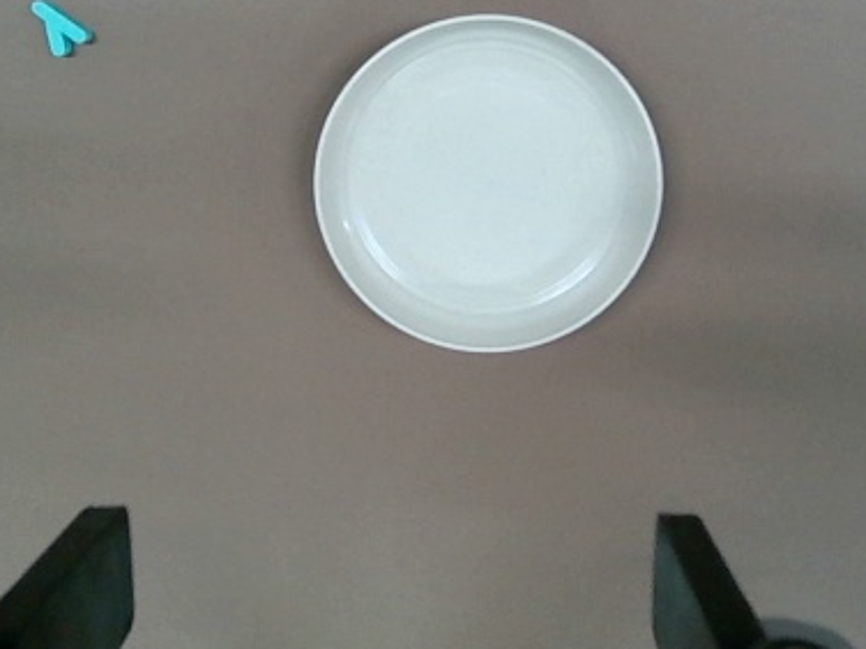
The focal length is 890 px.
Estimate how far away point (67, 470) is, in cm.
59.3
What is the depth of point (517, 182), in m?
0.53
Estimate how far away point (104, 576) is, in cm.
14.0
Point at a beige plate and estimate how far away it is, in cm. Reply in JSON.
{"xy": [491, 182], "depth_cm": 52.8}
